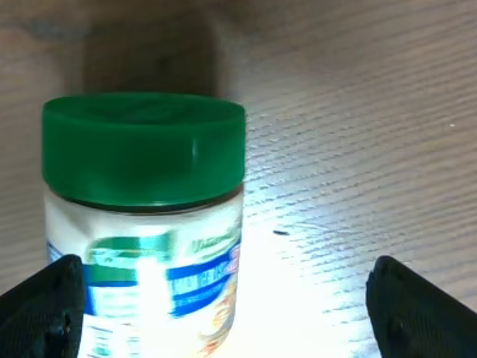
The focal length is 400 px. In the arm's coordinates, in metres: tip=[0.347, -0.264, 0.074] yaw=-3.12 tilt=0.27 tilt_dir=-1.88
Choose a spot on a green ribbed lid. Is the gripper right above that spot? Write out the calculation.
Green ribbed lid: at (145, 148)
Where the gripper would land: (213, 235)
Gap right in the picture ≈ -0.019 m
Gap up in the picture ≈ 0.026 m
Picture right, in the arm's axes = (cos(yaw), sin(yaw)) = (cos(-3.12), sin(-3.12)) = (-1.000, -0.022)
Picture up, in the arm's axes = (-sin(yaw), cos(yaw)) = (0.022, -1.000)
Move = gap right × picture right + gap up × picture up = -0.019 × (-1.000, -0.022) + 0.026 × (0.022, -1.000) = (0.020, -0.026) m
Target = tip + move = (0.347, -0.264) + (0.020, -0.026) = (0.367, -0.290) m
Distance to move = √(0.020² + (-0.026)²) = 0.033 m
Lined up (within 0.02 m)? 0.033 ≥ 0.02, so no
